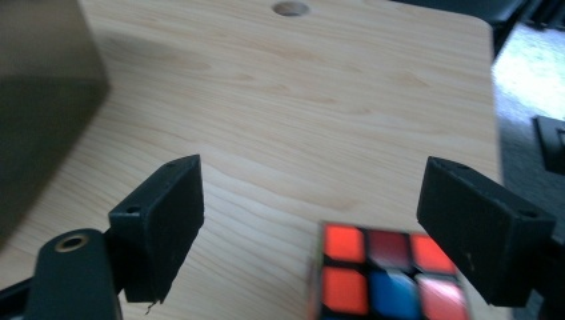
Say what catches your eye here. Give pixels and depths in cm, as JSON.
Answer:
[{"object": "puzzle cube", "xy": [387, 276], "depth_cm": 11.3}]

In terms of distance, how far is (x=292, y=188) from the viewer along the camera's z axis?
20.5cm

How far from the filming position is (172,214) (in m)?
0.075

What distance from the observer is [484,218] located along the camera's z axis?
0.070 meters

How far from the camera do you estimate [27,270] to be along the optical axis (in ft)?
0.546

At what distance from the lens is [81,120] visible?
0.804ft

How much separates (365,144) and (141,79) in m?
0.221

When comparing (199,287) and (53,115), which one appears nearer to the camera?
(199,287)

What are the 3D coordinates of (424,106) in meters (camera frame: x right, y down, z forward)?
(0.131, -0.049, 0.265)

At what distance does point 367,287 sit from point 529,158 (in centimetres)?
130.2

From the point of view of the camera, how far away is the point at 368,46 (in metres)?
0.330

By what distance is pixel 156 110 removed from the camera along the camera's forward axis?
256 millimetres

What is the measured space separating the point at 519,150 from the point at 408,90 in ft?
3.682

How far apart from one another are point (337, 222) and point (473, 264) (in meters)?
0.117

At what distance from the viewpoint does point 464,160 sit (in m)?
0.224

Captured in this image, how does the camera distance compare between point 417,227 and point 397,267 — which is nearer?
point 397,267

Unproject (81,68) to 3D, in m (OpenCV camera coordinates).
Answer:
(-0.204, -0.093, 0.293)

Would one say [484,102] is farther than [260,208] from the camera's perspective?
Yes
